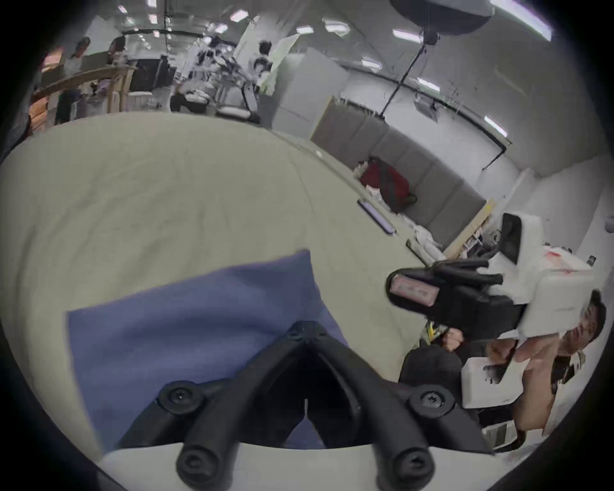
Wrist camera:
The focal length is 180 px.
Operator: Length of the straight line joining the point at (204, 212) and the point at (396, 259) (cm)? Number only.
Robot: 43.1
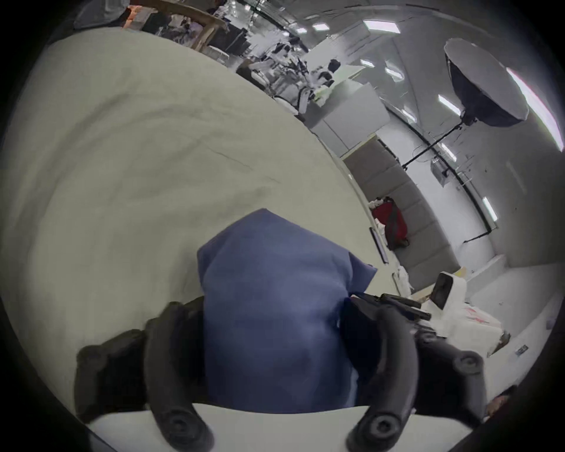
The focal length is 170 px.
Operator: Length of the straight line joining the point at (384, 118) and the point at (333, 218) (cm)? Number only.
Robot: 361.6
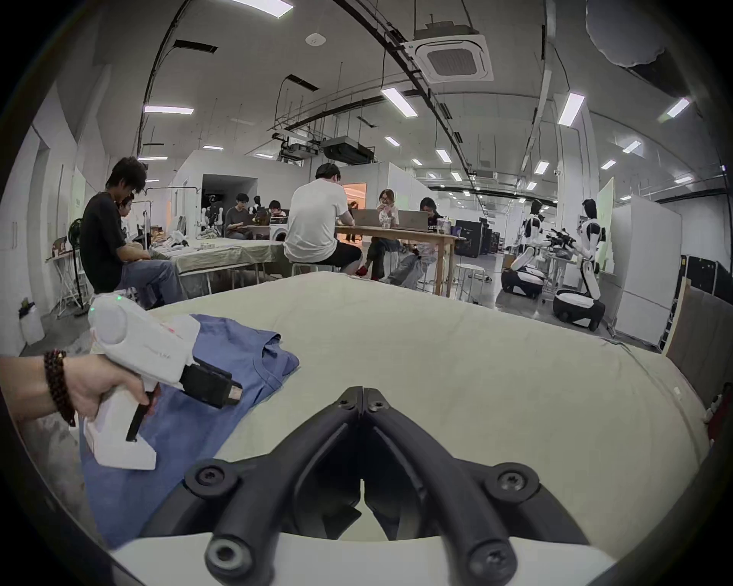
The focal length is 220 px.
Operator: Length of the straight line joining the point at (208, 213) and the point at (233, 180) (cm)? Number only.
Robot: 214.6
